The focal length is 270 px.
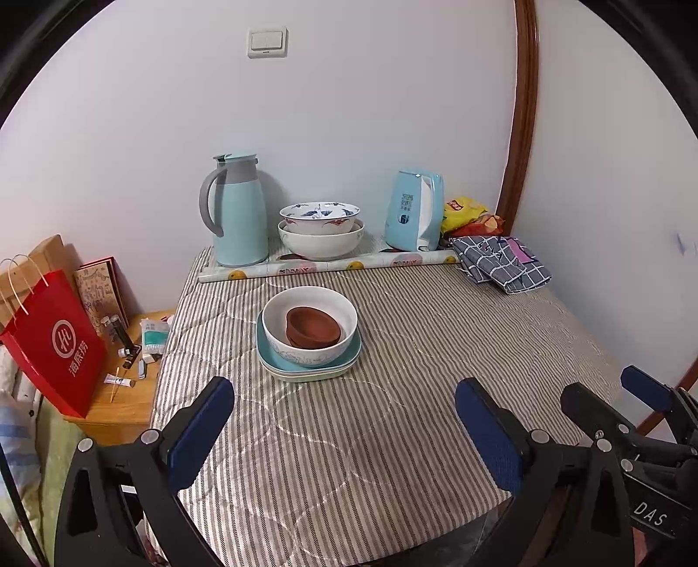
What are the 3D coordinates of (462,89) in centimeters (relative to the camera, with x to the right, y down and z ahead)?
(34.3, -62.2, 53.8)

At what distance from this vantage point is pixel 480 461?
0.257m

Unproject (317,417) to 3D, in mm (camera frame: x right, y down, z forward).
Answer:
(-33, 138, 304)

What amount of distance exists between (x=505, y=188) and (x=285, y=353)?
0.913 meters

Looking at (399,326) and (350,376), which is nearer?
(350,376)

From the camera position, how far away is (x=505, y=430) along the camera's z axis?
2.72 inches

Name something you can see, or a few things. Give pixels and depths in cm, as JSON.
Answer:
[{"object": "electric kettle", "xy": [415, 212], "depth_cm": 59.1}, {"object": "side table", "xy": [127, 393], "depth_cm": 43.8}, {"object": "light-blue thermos jug", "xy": [238, 212], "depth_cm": 48.8}, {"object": "striped table", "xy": [436, 349], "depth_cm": 40.9}, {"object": "folded checked cloth", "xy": [502, 262], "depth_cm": 60.2}, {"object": "white bowl", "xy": [289, 352], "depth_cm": 30.1}]

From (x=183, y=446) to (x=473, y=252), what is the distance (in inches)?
25.32

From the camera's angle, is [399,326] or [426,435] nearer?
[426,435]

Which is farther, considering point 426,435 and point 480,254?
point 480,254

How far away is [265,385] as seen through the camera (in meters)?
0.335

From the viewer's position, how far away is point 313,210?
0.646 m

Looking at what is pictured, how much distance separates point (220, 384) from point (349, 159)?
652 millimetres

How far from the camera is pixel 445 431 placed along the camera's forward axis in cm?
29.3

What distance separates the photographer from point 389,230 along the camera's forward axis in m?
0.659

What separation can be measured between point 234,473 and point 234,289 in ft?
1.149

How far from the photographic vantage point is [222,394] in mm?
97

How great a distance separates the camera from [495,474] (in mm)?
67
